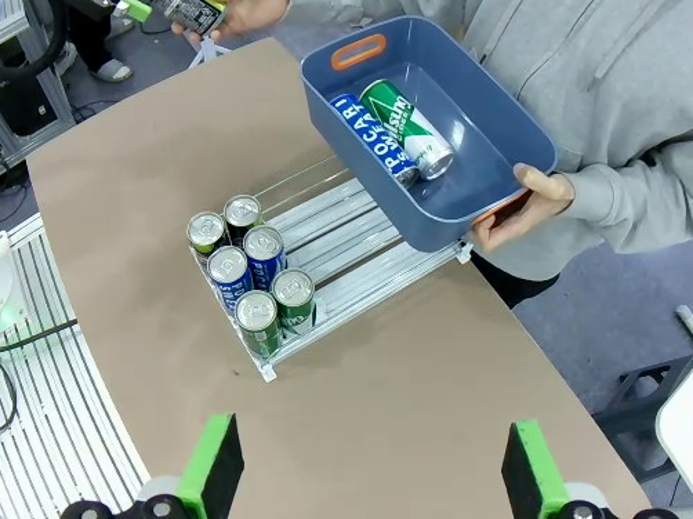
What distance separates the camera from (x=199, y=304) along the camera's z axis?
742mm

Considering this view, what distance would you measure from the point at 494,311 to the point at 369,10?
19.38 inches

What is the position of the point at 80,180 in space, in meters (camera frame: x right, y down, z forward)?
(-0.501, -0.155, 0.841)

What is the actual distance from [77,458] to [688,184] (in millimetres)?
1026

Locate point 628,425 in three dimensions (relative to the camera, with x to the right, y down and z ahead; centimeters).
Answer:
(91.4, 53.0, 136.5)

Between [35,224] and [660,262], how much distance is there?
226.1 cm

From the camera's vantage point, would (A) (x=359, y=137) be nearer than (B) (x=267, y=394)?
Yes

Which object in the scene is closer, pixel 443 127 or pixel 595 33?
pixel 595 33

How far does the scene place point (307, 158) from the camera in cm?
87.5

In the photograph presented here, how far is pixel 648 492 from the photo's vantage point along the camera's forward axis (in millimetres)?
1469

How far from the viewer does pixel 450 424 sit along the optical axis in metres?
0.675

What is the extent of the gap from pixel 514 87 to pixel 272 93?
1.709ft

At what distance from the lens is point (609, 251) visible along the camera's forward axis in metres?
1.886

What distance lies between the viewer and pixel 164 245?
787mm

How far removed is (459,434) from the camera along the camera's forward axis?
669 millimetres

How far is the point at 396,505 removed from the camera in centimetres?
62.1

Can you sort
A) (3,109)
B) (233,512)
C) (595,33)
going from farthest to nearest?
(3,109)
(233,512)
(595,33)

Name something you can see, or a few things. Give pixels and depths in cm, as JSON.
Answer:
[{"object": "green can", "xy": [405, 120], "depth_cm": 56.9}, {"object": "dispenser", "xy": [326, 258], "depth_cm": 77.9}, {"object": "blue-and-white can", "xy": [366, 126], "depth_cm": 56.5}]
